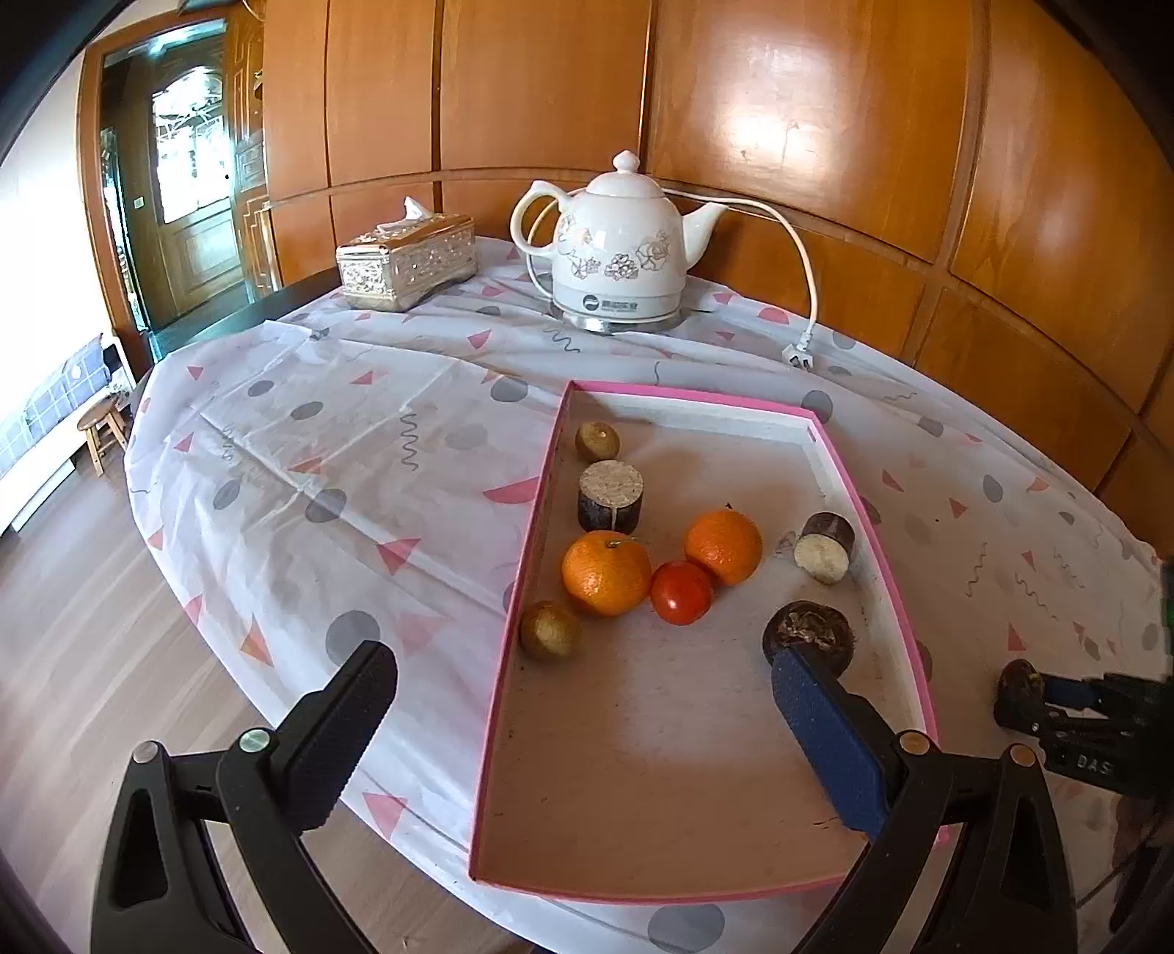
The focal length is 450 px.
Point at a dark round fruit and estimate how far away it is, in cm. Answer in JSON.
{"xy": [805, 621], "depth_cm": 18.4}
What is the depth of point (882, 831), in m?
0.04
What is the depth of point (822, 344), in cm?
45.6
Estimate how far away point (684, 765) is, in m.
0.16
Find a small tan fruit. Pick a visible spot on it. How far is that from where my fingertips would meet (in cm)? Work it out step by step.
Where the fingertips would meet: pixel (583, 629), depth ≈ 13.1 cm
Small tan fruit: pixel (548, 630), depth ≈ 17.8 cm
Ahead = object depth - fingertip depth = 17.8 - 13.1 = 4.7 cm
Right of the fingertips ≈ -1.4 cm
Down from the fingertips ≈ 1.3 cm
Distance = √(ahead² + right² + down²) = √(4.7² + (-1.4)² + 1.3²) = 5.1 cm
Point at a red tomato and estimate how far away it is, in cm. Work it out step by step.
Position in the image: (682, 591)
Edges: (649, 592), (712, 592)
Size in the image = 712 - 649 = 63 px
Actual size ≈ 2.9 cm
Distance from the camera = focal length × actual size / size in the image = 450 × 2.9 / 63 = 20.7 cm
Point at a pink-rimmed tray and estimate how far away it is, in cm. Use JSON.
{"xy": [646, 770], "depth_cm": 15.9}
